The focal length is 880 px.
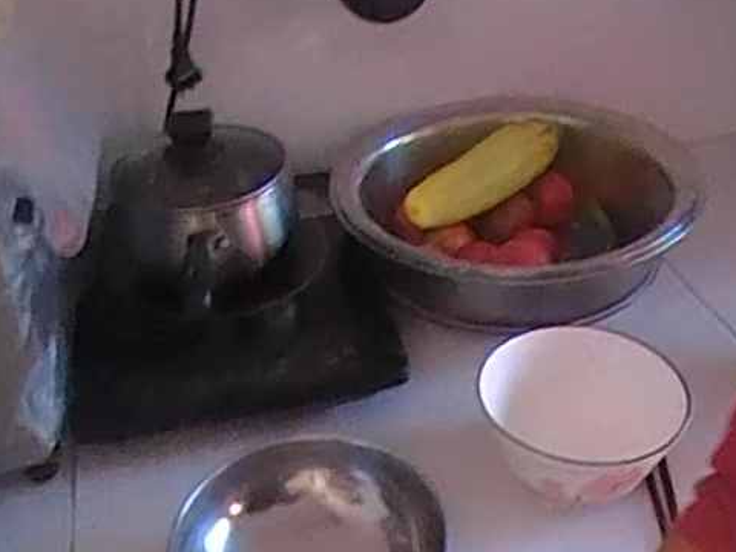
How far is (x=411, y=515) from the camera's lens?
57.1 cm

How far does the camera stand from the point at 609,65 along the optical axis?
3.424 feet

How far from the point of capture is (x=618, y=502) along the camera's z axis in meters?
0.66

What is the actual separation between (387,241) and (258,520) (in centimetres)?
29.2

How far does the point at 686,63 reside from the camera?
1.07 meters

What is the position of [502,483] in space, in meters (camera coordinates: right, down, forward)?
(0.103, 0.159, 0.676)

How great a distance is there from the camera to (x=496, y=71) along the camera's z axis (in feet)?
3.30

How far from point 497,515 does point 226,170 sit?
0.44 m

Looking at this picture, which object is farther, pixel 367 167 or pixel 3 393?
pixel 367 167

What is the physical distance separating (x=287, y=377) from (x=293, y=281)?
135 millimetres

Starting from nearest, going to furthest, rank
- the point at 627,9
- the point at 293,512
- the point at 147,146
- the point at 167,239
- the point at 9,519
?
the point at 293,512, the point at 9,519, the point at 167,239, the point at 147,146, the point at 627,9

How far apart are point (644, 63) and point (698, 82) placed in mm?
94

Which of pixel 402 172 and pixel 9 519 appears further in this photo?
pixel 402 172

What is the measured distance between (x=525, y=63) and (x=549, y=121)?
10.0cm

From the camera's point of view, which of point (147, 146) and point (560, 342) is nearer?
point (560, 342)

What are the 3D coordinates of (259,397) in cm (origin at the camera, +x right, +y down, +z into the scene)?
(-9.5, 10.7, 77.3)

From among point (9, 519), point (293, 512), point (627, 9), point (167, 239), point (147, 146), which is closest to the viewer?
point (293, 512)

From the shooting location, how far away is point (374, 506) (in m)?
0.62

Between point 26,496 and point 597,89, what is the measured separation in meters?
0.78

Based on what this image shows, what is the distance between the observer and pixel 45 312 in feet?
2.21

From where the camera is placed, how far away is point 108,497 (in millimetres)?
729

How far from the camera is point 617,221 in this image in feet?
3.38

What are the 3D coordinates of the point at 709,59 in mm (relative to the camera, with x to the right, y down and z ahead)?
(411, -261, 1073)
